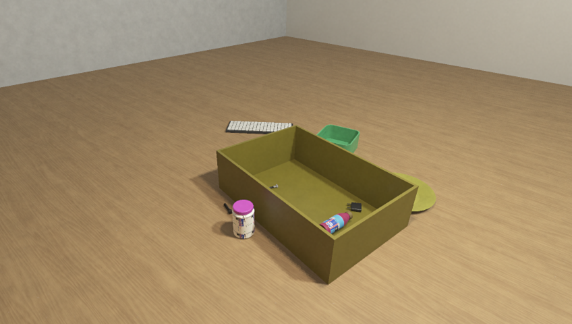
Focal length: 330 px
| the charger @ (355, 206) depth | 121.3 cm |
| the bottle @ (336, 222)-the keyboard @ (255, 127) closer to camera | the bottle |
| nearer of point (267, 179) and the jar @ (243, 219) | the jar @ (243, 219) |
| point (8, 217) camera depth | 112.8 cm |
